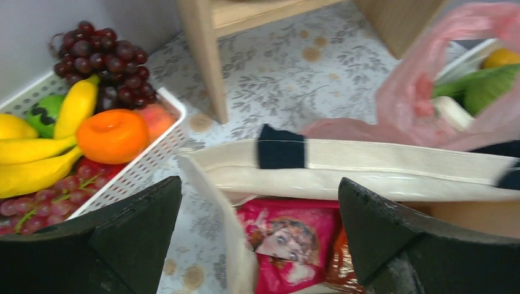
1. What's the remaining forward stroke to the white basket at pixel (x=119, y=188) (centimeters)? Return JSON.
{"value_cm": 11.6}
2. Distance of the banana at pixel (x=26, y=177) from the gripper fingertips (centimeters)? Return JSON.
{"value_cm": 31.9}
3. Fingertips to the orange fruit at pixel (x=113, y=135), what's the distance (centimeters)? Return JSON.
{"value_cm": 25.7}
4. Am I, at my fingertips, closer than 9.4 centimetres to the bag at pixel (x=408, y=125)? Return JSON.
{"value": false}
5. Is the white basket at pixel (x=119, y=188) leftward or rightward of the gripper? Return JSON.
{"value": "left"}
